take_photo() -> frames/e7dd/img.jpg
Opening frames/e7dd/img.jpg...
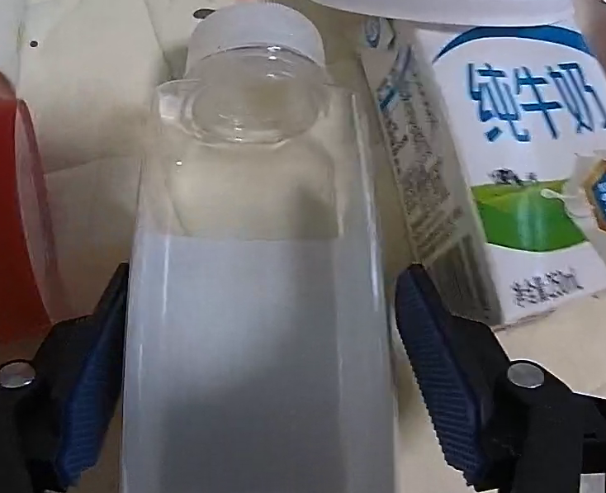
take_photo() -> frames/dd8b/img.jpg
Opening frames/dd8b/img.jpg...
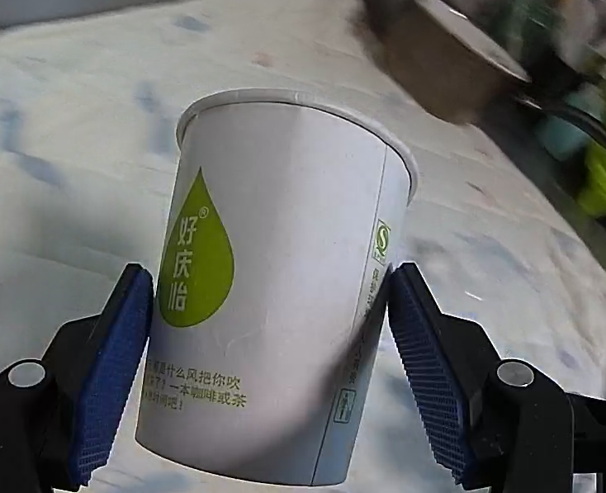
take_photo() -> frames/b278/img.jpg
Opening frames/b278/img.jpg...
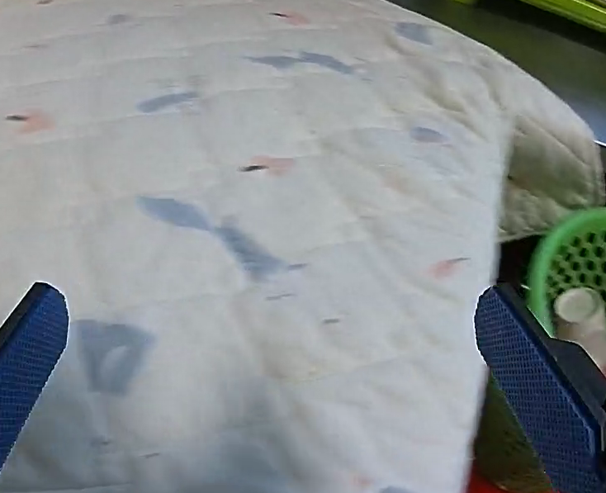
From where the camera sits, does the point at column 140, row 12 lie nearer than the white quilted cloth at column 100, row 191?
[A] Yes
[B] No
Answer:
B
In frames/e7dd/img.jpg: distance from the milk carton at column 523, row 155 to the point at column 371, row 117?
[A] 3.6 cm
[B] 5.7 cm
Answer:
B
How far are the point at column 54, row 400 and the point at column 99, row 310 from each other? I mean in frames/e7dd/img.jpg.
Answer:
2.7 cm
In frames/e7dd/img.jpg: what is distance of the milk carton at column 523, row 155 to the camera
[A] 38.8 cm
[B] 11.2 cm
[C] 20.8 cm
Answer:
B
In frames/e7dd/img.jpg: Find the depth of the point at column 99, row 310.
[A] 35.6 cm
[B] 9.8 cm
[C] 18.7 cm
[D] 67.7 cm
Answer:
B
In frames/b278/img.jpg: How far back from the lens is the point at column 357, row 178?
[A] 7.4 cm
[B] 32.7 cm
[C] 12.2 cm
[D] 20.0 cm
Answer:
B
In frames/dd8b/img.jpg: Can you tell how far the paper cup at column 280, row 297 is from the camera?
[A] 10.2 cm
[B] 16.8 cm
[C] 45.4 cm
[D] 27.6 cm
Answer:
A
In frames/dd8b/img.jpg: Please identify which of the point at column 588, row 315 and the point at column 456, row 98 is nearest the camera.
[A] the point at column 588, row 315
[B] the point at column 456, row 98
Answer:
A
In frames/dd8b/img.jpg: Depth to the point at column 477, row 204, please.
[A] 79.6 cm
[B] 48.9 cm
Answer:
B
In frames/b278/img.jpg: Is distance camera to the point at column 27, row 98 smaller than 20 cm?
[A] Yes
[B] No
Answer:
B
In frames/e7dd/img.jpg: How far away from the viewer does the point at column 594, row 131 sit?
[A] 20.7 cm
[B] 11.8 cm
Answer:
B
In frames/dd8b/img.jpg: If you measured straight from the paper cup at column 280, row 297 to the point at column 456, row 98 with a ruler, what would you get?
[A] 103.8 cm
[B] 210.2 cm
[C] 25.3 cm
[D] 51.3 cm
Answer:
D
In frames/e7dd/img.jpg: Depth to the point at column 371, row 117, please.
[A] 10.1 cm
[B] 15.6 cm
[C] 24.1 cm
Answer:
B
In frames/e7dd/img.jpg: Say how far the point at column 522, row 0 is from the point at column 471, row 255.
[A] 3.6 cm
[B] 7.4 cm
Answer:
B
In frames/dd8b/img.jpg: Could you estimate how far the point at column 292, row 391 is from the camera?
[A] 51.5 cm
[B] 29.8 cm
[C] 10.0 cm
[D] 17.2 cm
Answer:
C
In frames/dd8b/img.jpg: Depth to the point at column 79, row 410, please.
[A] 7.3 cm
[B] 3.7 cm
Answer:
A
